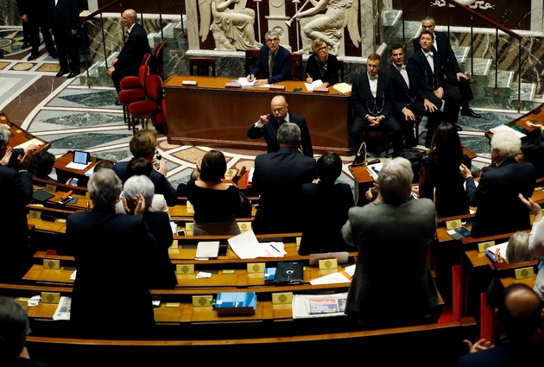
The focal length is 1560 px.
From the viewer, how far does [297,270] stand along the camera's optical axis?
8906 mm

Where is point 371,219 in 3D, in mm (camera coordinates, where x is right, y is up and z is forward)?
(453, -165, 7102)

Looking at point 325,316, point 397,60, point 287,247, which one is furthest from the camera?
point 397,60

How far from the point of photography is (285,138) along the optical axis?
35.7 feet

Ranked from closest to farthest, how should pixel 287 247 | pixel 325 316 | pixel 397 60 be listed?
pixel 325 316, pixel 287 247, pixel 397 60

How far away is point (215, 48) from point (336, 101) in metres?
3.86

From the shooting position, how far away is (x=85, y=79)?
2245cm

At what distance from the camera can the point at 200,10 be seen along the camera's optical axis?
19.7 metres

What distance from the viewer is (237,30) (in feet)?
64.6

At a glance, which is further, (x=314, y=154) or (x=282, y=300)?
(x=314, y=154)

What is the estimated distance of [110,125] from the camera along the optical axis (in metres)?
19.3

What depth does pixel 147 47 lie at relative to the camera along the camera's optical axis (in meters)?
19.6

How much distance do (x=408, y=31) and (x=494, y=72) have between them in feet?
4.64

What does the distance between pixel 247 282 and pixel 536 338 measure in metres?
2.11

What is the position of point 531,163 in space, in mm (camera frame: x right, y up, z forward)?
(1592, 122, 9586)

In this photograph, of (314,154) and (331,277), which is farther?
(314,154)

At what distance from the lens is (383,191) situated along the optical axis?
712 cm

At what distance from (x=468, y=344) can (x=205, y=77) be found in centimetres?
1172

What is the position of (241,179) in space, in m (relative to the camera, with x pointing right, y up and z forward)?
(-0.27, 0.04, 13.52)

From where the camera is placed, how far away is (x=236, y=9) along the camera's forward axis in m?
19.4

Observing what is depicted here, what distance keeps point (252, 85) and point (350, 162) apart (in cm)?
145

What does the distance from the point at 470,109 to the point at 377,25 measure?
59.5 inches
